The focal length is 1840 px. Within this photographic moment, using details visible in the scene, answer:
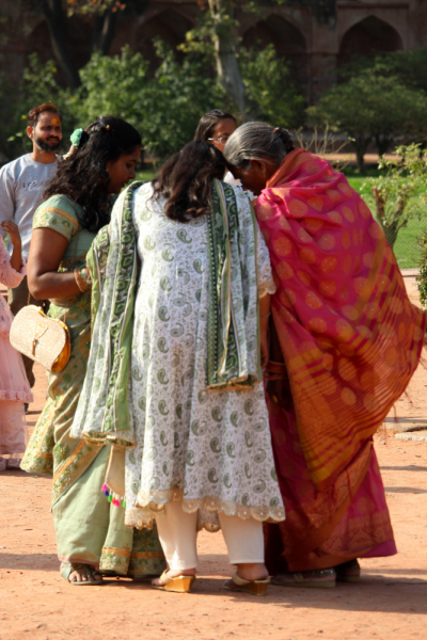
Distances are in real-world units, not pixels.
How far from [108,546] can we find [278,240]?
1338 millimetres

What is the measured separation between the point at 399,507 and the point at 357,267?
2.71m

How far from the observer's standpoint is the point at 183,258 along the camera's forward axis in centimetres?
630

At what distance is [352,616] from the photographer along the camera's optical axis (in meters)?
6.20

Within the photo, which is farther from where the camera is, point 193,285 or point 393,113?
point 393,113

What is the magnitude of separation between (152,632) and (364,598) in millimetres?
1023

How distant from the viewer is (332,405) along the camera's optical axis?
6691mm

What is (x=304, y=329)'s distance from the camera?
21.5 ft

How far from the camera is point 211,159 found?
650 cm

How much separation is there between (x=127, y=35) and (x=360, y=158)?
12991 millimetres

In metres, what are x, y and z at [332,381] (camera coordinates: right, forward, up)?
(0.43, 6.70, -0.22)

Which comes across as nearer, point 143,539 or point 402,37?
point 143,539

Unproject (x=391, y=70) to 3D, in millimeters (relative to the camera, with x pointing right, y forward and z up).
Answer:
(6108, 63250, 8567)

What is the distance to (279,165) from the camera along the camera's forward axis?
6.85 metres

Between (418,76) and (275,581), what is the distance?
56.3 metres

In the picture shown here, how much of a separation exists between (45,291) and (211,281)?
907mm

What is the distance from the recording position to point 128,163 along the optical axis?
7285 millimetres

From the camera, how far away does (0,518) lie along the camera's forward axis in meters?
9.06

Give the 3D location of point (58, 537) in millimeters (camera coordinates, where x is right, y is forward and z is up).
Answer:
(-597, 7070, -835)

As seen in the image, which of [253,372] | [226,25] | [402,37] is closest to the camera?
[253,372]

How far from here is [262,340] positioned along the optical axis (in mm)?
6562

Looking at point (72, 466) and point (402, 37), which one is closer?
point (72, 466)

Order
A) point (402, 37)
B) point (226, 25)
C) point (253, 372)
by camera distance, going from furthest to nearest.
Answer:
point (402, 37) → point (226, 25) → point (253, 372)
